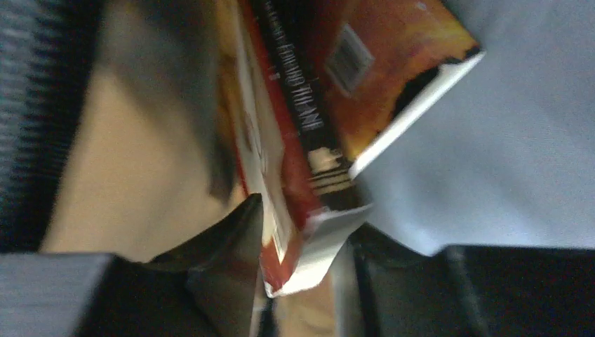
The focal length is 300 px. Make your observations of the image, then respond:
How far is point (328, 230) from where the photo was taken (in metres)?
0.095

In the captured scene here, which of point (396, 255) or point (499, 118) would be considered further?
point (499, 118)

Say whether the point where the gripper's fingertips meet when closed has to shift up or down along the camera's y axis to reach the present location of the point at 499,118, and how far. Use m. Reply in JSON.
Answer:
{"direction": "up", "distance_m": 0.039}

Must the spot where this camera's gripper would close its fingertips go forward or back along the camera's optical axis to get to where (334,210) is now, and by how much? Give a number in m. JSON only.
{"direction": "back", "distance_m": 0.061}

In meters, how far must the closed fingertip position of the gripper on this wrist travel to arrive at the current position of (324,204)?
0.062

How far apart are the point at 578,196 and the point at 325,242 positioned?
0.097 metres

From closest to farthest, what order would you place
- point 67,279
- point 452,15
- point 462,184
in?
point 67,279 → point 452,15 → point 462,184

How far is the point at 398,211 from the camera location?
0.206m

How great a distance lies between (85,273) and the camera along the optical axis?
0.035 meters

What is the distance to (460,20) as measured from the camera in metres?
0.125

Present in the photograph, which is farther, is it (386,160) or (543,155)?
(386,160)

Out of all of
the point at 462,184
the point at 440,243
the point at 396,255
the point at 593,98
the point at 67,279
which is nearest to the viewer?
the point at 67,279

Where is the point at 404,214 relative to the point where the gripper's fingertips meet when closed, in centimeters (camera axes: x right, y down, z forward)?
(8.0, 1.4, 5.1)

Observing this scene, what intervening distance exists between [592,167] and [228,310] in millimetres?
133

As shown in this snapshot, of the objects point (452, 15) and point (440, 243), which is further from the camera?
point (440, 243)

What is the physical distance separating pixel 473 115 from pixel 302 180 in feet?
0.309

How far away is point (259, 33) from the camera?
11.9 cm

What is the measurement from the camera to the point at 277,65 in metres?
0.111

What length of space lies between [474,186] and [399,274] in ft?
0.385

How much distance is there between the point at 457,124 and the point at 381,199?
0.087m

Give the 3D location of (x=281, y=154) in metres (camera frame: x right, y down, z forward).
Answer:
(-0.004, -0.004, 0.102)

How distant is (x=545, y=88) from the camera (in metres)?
0.109

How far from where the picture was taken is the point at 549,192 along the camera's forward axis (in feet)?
0.392

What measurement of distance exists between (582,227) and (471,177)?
0.044 meters

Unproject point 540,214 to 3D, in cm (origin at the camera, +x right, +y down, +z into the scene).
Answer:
(10.4, 2.0, 12.5)

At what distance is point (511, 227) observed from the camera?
0.453ft

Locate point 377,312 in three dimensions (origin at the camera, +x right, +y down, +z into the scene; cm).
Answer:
(1.9, 3.3, 6.9)
